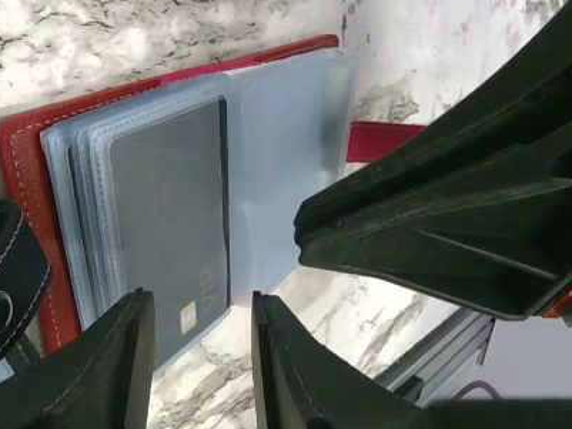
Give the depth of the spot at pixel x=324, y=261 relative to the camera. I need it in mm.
The spot at pixel x=324, y=261 sits about 186 millimetres away.

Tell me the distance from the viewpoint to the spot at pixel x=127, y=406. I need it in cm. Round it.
It's roughly 11 centimetres from the lens.

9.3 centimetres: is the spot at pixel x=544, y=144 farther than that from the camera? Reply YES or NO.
YES

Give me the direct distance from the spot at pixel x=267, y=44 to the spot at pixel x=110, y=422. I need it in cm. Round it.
The distance is about 16 centimetres.

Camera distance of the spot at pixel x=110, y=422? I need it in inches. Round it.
The spot at pixel x=110, y=422 sits about 4 inches away.

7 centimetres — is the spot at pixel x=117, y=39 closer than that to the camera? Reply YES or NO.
NO

